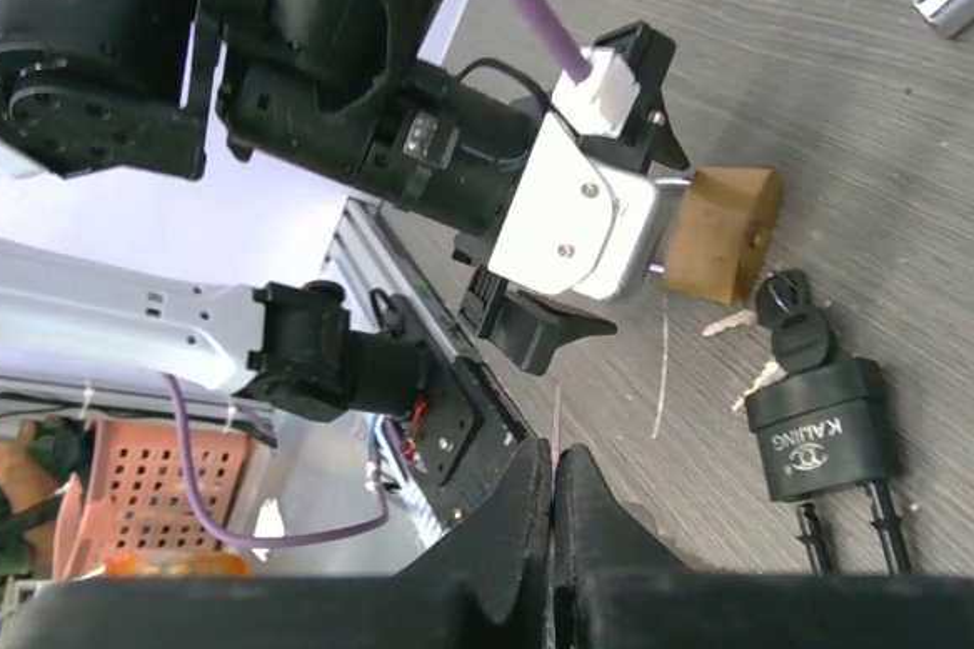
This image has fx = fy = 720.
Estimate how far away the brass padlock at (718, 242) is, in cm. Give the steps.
Physical size ~ 6.6 cm
Endpoints: (703, 297), (740, 167)
Size in pixels = sqrt((740 - 703)**2 + (297 - 167)**2) = 135 px
Depth = focal length * physical size / size in pixels = 720 * 6.6 / 135 = 35.2 cm
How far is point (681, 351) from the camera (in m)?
0.385
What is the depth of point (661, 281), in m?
0.405
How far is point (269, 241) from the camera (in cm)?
79.4
